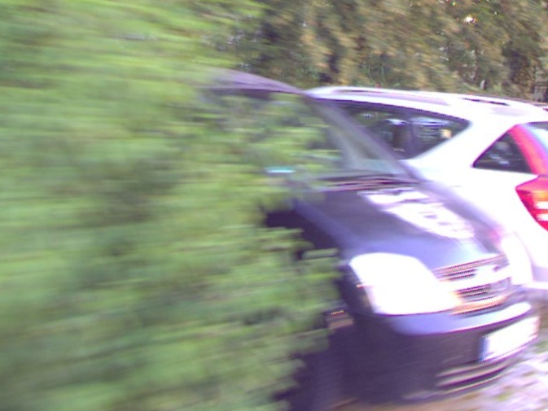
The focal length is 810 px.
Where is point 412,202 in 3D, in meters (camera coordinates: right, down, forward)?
(0.67, -0.02, 4.19)

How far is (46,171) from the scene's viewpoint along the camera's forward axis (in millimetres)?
2383

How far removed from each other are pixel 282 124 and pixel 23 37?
1416 millimetres

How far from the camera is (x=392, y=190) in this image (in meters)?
4.35

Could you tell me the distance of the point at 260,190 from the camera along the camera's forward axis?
324 cm

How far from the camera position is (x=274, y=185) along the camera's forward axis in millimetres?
3341

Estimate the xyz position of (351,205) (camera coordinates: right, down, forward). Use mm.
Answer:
(357, -7, 3966)

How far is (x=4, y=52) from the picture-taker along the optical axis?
2.78 meters

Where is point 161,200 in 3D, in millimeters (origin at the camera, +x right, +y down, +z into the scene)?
(-503, -19, 3573)

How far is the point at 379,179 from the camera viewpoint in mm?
4355

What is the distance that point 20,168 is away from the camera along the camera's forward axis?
2130mm

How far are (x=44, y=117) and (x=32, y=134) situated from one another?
0.45 feet

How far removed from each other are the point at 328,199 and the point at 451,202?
1.17 meters

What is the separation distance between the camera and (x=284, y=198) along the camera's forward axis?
3.74 metres

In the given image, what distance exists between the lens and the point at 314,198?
3.73 meters
